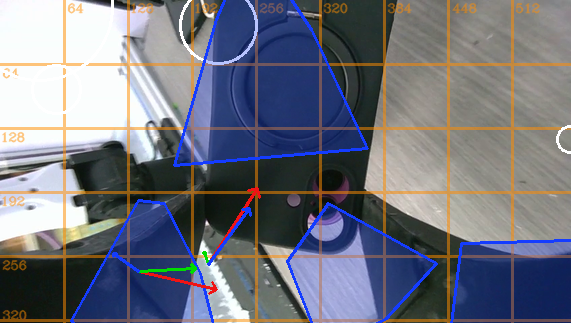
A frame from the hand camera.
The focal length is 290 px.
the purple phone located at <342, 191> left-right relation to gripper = right
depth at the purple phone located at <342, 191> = 134 mm
